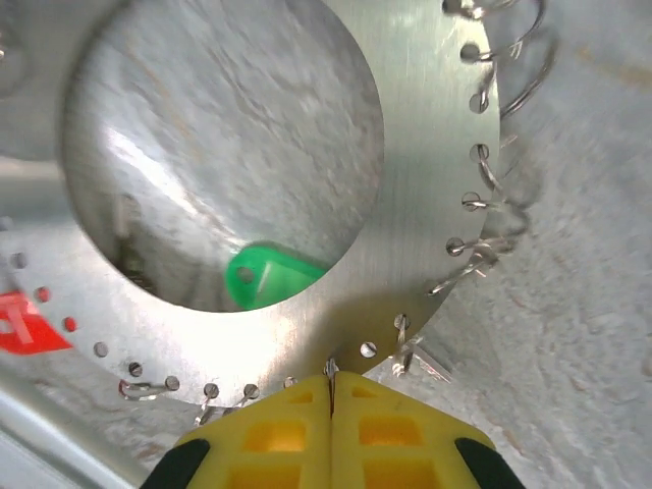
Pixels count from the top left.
Along the camera's viewing axis, pixel (222, 328) is 4 in out.
In terms of distance to the camera, between pixel (259, 104) and pixel (65, 427) the larger belongs to pixel (65, 427).
Relative to the camera, pixel (343, 339) sits at a depth of 4 in.
Pixel (222, 328) and pixel (65, 427) are 3 in apart.
Depth comparison of pixel (374, 147) and pixel (494, 418): the farther is pixel (494, 418).
The 3D distance between pixel (494, 418) and pixel (213, 269) comes to 4 in.
The distance from the camera to pixel (213, 269) is 5 in.
